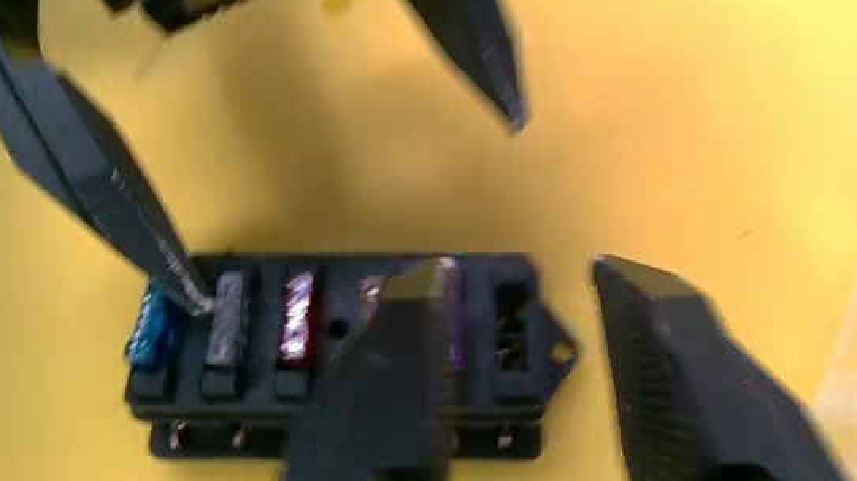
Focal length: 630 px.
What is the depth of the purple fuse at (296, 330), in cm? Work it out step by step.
Physical span ≈ 2.2 cm
Edges: (296, 275), (296, 369)
Span in pixels = 369 − 275 = 94 px
Distance = focal length × physical span ÷ span in pixels = 630 × 2.2 ÷ 94 = 14.7 cm
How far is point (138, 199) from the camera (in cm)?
12.2
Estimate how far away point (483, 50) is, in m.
0.140
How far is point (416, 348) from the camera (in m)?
0.071
